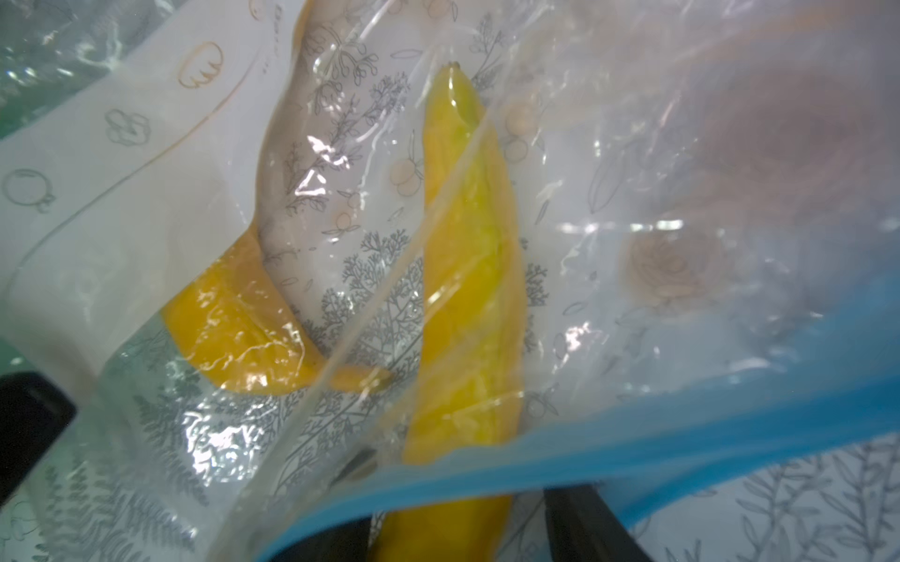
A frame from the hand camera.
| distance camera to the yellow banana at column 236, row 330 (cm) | 12.3 |
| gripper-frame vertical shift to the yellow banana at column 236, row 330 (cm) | 1.8 up |
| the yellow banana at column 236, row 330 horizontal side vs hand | left |
